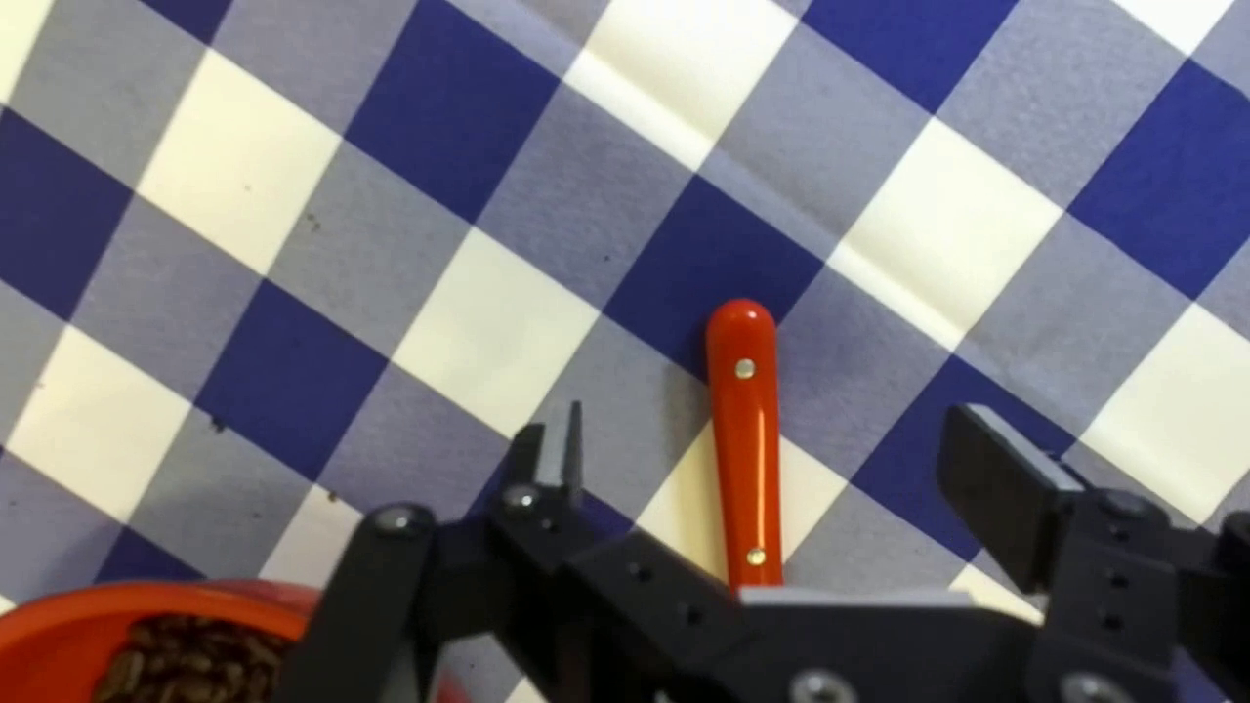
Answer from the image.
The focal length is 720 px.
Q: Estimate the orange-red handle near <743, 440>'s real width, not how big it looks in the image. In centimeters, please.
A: About 1.6 cm.
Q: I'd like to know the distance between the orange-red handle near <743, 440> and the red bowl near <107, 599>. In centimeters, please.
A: 14.4 cm or so.
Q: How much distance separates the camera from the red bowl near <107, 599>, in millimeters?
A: Approximately 149 mm.
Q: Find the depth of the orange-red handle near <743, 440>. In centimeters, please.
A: I'd estimate 18.1 cm.
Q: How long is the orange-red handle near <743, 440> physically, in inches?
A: It measures roughly 3.0 in.
